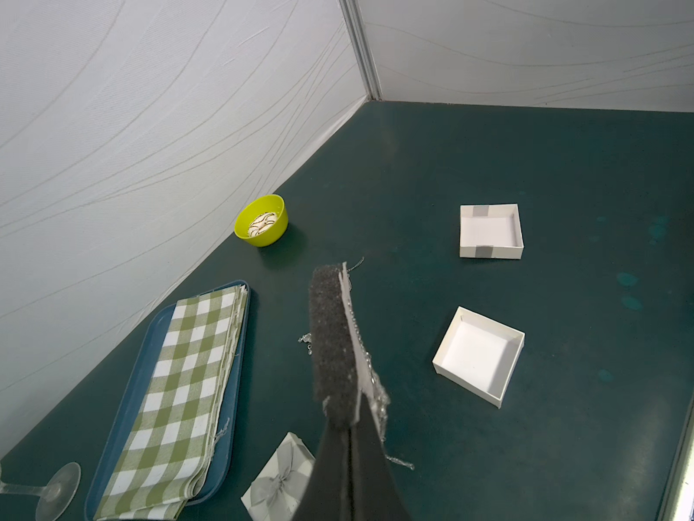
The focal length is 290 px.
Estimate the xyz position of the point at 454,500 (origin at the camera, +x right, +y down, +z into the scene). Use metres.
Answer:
(0.100, 0.208, 0.276)

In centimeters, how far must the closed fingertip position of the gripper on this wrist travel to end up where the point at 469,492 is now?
26.1

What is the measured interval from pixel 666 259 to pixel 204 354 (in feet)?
2.057

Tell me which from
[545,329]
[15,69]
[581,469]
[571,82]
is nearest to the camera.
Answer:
[581,469]

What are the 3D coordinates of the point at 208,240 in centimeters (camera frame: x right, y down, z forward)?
(-31.7, -4.5, 66.9)

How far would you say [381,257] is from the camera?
47.5 centimetres

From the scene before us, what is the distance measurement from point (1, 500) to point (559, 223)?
92.5 centimetres

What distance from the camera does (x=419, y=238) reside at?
47.1cm

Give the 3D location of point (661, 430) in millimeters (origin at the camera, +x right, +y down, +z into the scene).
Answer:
(269, 135, 253)

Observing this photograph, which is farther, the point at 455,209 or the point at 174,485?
the point at 455,209

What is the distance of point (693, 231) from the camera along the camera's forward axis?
0.329 meters

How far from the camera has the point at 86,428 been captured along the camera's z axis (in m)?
0.492

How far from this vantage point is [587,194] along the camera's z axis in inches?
15.85

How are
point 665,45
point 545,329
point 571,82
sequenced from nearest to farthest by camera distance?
1. point 545,329
2. point 665,45
3. point 571,82

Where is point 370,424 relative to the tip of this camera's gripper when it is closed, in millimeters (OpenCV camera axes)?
(6, -5, -14)

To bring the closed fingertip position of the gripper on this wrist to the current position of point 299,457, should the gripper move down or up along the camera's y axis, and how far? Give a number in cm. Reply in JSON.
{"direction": "down", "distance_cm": 14.5}

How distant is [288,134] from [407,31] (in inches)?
14.07

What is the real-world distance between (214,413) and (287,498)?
173 millimetres

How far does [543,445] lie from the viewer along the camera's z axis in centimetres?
27.5

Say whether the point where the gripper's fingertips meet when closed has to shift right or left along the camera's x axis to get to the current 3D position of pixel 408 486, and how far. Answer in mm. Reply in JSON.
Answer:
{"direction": "right", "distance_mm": 61}

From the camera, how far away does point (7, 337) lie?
482 millimetres

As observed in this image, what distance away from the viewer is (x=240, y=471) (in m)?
0.363

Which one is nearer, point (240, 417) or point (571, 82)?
point (240, 417)

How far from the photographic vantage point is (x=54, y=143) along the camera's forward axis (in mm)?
445

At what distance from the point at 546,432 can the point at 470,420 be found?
66 millimetres

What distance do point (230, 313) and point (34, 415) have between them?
41.5 cm

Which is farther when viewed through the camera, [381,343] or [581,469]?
[381,343]
